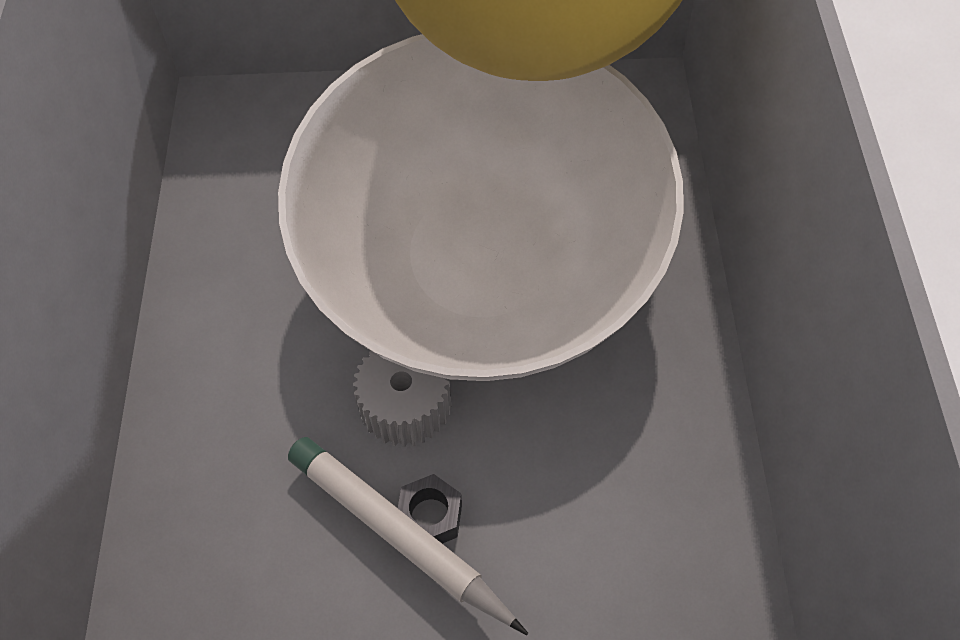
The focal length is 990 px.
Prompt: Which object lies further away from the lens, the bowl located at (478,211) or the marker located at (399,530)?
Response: The bowl.

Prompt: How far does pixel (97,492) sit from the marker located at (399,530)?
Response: 134 mm.

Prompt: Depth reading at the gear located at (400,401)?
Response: 429 mm.

